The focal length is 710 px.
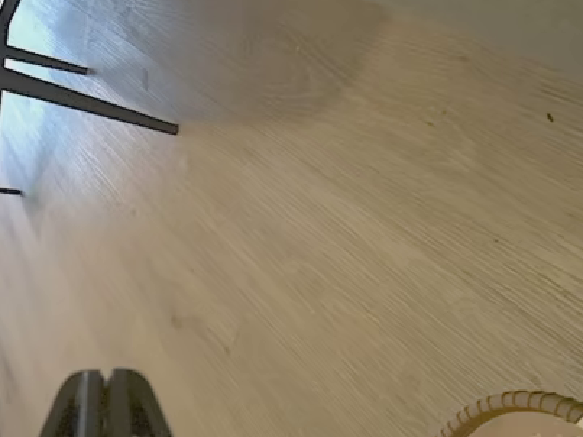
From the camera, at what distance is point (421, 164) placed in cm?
68.8

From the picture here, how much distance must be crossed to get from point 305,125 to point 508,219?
0.291 meters

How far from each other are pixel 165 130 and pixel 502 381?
67.4cm

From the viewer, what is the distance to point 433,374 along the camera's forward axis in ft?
2.146

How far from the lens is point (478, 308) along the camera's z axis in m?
0.626

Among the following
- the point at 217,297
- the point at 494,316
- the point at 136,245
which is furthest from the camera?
the point at 136,245

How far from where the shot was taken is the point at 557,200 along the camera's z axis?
579mm

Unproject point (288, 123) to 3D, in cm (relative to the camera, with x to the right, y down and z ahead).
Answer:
(-0.7, -10.8, 86.1)

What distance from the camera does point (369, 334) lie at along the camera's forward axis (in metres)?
0.726

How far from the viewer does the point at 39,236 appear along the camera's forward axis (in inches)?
67.06

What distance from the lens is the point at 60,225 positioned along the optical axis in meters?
1.562

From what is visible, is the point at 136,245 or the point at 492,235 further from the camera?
the point at 136,245

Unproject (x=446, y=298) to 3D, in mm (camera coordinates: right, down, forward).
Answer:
(125, 69, 652)

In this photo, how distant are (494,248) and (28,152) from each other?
1.502 m

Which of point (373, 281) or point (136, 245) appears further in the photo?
point (136, 245)

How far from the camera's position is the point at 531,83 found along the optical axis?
0.604 meters

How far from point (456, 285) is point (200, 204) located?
0.464 meters

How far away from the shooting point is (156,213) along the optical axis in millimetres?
1138

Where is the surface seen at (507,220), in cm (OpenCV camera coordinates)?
(15.9, 0.3, 61.2)

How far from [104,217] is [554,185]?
36.61 inches

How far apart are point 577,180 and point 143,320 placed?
760mm

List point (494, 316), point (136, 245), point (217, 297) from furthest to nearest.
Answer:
1. point (136, 245)
2. point (217, 297)
3. point (494, 316)
